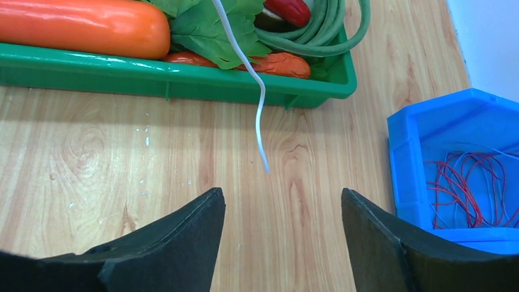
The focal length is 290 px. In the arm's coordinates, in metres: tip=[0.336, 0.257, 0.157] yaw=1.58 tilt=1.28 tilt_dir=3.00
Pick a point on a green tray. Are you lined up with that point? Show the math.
Green tray: at (33, 67)
Spot straight below the gripper: (214, 231)
Error right in the image ~ -0.144 m
Error up in the image ~ 0.098 m
Image right, in the arm's axes = (cos(yaw), sin(yaw)) = (cos(1.58), sin(1.58)) = (-0.009, 1.000)
Image up, in the arm's axes = (-sin(yaw), cos(yaw)) = (-1.000, -0.009)
Move = error right * image right + error up * image up = -0.144 * (-0.009, 1.000) + 0.098 * (-1.000, -0.009) = (-0.097, -0.145) m
Target = tip + move = (0.336, 0.257) + (-0.097, -0.145) = (0.239, 0.112) m
Distance to move = sqrt((-0.097)**2 + (-0.145)**2) = 0.174 m
Lined up (within 0.02 m)? 0.174 >= 0.02, so no
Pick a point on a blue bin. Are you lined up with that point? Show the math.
Blue bin: at (468, 121)
Spot straight below the gripper: (214, 231)
Error right in the image ~ 0.267 m
Error up in the image ~ 0.130 m
Image right, in the arm's axes = (cos(yaw), sin(yaw)) = (cos(1.58), sin(1.58)) = (-0.009, 1.000)
Image up, in the arm's axes = (-sin(yaw), cos(yaw)) = (-1.000, -0.009)
Move = error right * image right + error up * image up = 0.267 * (-0.009, 1.000) + 0.130 * (-1.000, -0.009) = (-0.132, 0.266) m
Target = tip + move = (0.336, 0.257) + (-0.132, 0.266) = (0.204, 0.523) m
Distance to move = sqrt((-0.132)**2 + 0.266**2) = 0.297 m
Lined up (within 0.02 m)? 0.297 >= 0.02, so no
